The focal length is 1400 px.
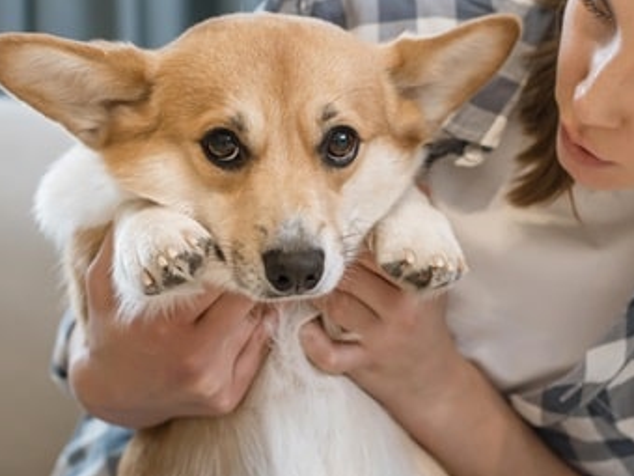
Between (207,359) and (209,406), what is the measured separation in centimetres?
5

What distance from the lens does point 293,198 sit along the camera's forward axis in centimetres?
125

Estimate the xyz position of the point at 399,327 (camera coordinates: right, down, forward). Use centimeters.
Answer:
(8, 9, 140)

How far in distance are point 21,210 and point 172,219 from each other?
2.24ft

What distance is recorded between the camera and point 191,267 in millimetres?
1221

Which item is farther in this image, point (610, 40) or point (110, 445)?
point (110, 445)

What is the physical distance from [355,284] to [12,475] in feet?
2.28

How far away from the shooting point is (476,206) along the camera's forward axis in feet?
5.02

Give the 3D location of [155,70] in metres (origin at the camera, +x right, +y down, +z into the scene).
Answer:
(-0.15, -0.16, 1.34)

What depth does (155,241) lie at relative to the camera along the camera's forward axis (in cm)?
122

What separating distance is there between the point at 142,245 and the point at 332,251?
167 mm

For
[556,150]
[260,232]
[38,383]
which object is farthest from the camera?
[38,383]

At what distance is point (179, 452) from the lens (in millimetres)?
1408

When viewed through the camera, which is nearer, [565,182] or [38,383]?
[565,182]

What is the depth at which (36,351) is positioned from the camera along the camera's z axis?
1857mm

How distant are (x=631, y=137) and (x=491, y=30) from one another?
18 cm

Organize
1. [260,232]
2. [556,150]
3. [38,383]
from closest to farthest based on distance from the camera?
[260,232] < [556,150] < [38,383]

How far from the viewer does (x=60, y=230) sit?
146 cm

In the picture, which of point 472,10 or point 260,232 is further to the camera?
point 472,10

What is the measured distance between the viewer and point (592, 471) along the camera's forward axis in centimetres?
158

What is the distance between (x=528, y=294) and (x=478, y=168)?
149 mm

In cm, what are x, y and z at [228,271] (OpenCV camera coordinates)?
(-8, 3, 126)

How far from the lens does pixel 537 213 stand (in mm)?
1523
